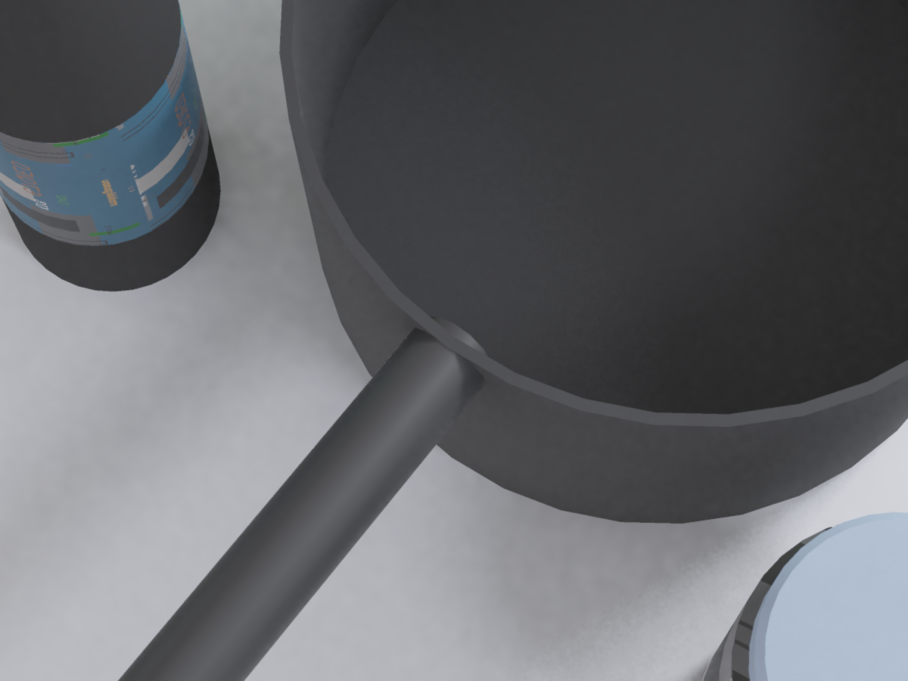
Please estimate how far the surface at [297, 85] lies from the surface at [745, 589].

18.9 cm

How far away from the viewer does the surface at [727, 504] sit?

67.2 cm

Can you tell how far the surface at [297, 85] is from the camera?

61.6 cm

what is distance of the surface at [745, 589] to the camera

68.5 cm

